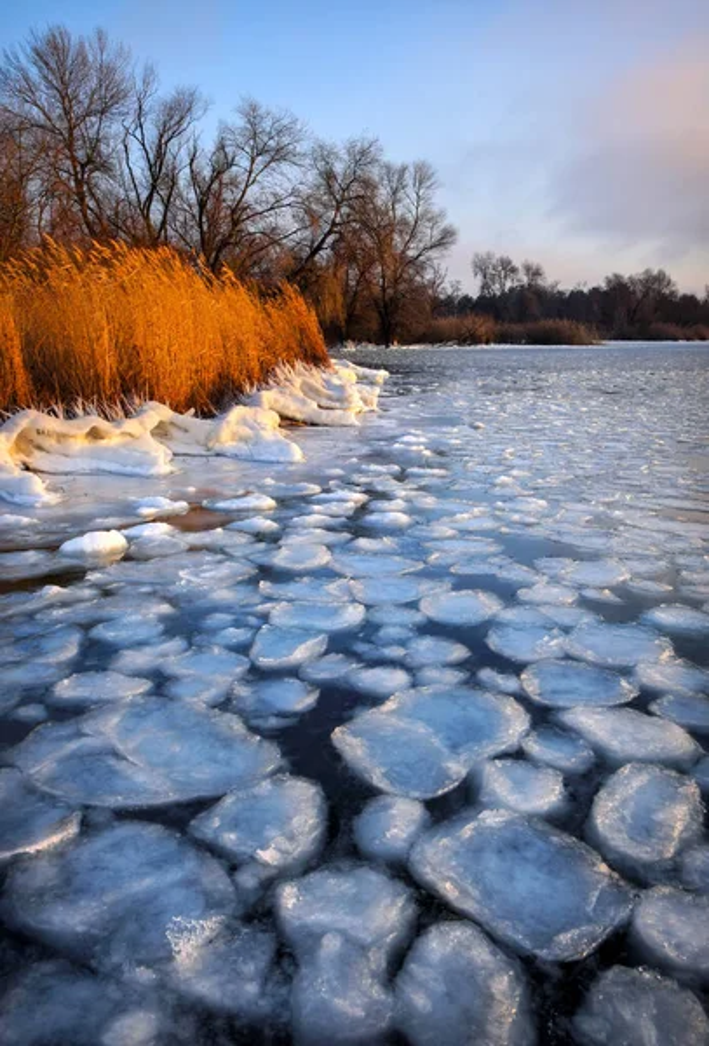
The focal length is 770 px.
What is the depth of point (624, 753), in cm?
203.5
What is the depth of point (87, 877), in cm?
162.0
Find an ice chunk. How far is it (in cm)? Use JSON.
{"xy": [523, 882], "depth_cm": 161.1}
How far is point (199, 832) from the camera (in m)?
1.743
